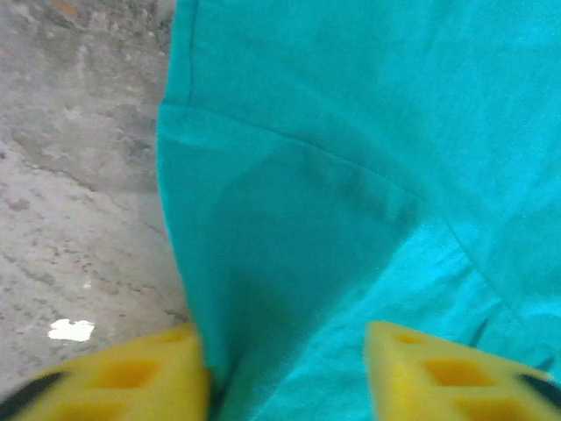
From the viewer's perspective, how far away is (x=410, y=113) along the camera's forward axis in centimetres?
10.6

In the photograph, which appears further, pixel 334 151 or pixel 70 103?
pixel 334 151

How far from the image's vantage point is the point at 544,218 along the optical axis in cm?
12.7

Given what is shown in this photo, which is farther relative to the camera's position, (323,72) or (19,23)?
(323,72)

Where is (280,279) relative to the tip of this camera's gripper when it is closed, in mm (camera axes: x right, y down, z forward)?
(-2, -16, 3)

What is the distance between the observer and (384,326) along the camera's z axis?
85 millimetres

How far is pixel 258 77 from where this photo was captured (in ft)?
0.290

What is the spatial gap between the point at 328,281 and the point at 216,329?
0.111ft

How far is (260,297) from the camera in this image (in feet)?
0.299

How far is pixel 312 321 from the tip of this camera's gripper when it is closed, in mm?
8

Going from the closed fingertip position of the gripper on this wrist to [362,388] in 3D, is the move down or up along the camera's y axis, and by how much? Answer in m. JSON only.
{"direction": "down", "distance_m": 0.025}

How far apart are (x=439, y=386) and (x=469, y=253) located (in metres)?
0.072

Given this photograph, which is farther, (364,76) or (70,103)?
(364,76)

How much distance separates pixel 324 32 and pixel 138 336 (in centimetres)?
9.5

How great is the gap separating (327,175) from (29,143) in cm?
7.4

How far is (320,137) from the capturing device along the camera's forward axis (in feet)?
0.319

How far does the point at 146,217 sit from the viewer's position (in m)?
0.086

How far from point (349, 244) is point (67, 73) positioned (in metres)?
0.083

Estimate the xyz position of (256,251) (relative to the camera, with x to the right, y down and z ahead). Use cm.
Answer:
(-0.8, 1.1, 9.5)

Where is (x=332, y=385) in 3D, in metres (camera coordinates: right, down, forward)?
(0.016, 0.056, 0.111)

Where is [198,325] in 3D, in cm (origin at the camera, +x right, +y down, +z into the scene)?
(-2.1, 2.9, 8.5)

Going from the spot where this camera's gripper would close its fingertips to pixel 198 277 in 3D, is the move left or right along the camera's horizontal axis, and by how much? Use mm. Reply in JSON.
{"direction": "left", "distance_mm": 24}

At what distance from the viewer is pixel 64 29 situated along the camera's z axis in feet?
0.246

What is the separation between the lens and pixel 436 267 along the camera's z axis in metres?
0.115
